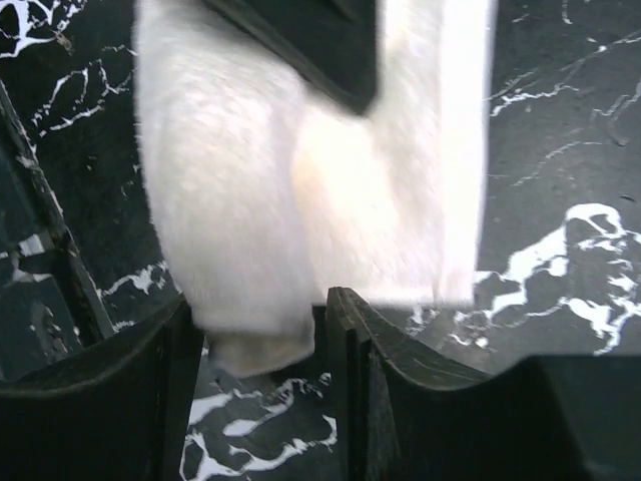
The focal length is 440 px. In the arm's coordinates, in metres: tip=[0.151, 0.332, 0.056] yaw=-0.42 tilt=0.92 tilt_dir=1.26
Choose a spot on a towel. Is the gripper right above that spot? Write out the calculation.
Towel: pixel (311, 197)
Where the gripper would land: (265, 295)
Error right in the picture ≈ 0.015 m
Error up in the picture ≈ 0.035 m
Picture right, in the arm's axes = (cos(yaw), sin(yaw)) = (cos(-0.42), sin(-0.42)) = (0.913, -0.408)
Picture up, in the arm's axes = (-sin(yaw), cos(yaw)) = (0.408, 0.913)
Move = error right × picture right + error up × picture up = 0.015 × (0.913, -0.408) + 0.035 × (0.408, 0.913) = (0.028, 0.026) m
Target = tip + move = (0.151, 0.332) + (0.028, 0.026) = (0.179, 0.358) m
Length of the move = √(0.028² + 0.026²) = 0.038 m
Lined up (within 0.02 m)? 0.038 ≥ 0.02, so no
